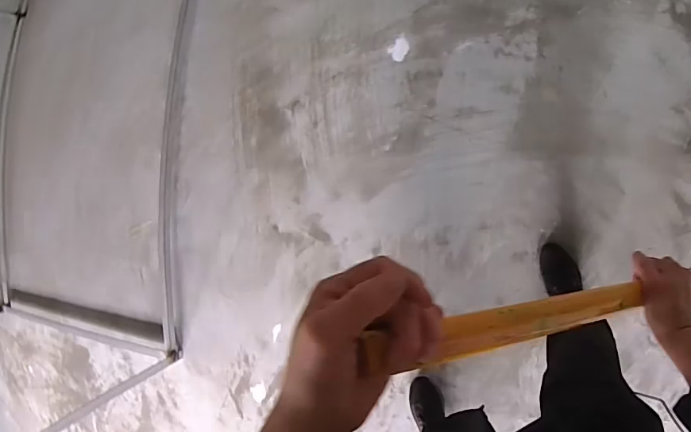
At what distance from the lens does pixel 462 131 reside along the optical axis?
3.612ft

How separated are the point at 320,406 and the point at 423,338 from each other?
0.071 metres

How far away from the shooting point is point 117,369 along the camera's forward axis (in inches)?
61.91

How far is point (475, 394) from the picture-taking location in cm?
110.7

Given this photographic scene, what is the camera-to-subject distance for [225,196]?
1.321m

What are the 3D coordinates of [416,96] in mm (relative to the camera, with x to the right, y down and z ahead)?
(157, -285, 1136)

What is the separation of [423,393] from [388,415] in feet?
0.545

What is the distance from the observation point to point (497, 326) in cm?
31.6

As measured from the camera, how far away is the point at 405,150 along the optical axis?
115.3 centimetres

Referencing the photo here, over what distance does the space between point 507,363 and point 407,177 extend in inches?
20.21

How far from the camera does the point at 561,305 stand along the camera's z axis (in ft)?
1.148

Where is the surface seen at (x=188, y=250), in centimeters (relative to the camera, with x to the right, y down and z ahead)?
(-46.2, 8.4, 137.2)

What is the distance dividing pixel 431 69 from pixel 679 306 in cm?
86.4

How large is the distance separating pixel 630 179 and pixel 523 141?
264 mm

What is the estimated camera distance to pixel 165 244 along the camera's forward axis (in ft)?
4.495

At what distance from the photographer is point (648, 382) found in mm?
927

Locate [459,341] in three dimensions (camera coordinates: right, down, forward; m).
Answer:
(0.072, 0.080, 0.298)

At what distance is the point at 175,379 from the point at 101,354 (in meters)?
0.382
